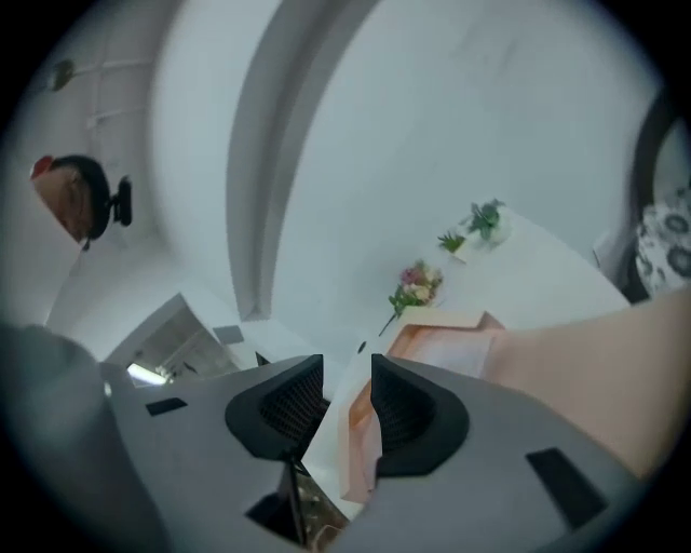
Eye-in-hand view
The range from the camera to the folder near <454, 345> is 24.2 centimeters.
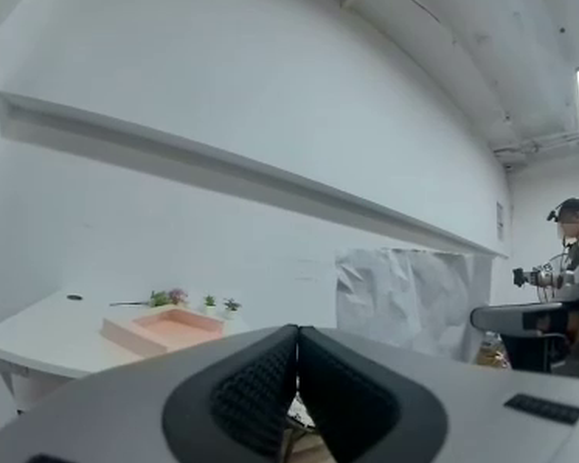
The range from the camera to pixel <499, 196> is 291.7 centimeters.
